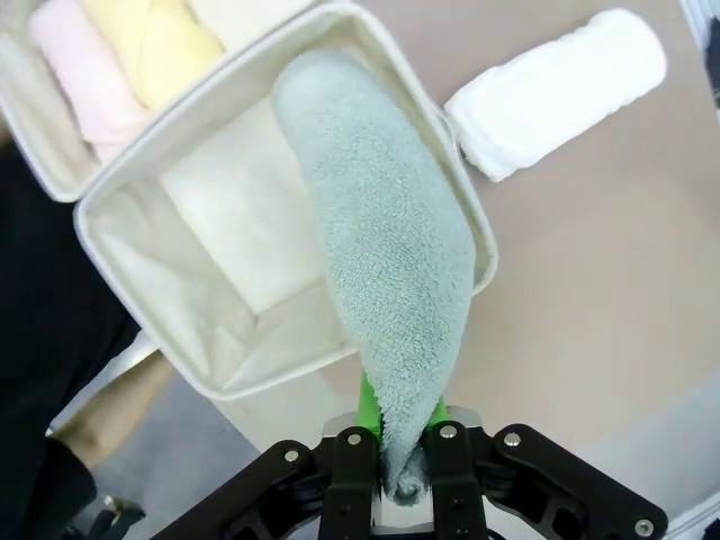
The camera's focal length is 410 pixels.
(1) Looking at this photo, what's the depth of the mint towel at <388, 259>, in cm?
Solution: 13.9
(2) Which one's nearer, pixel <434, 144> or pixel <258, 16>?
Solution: pixel <434, 144>
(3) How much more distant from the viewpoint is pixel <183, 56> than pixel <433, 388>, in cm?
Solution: 15.9
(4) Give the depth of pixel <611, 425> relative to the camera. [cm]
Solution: 53.3
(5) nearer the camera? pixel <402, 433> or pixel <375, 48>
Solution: pixel <402, 433>
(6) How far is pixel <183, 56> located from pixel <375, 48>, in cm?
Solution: 16.5
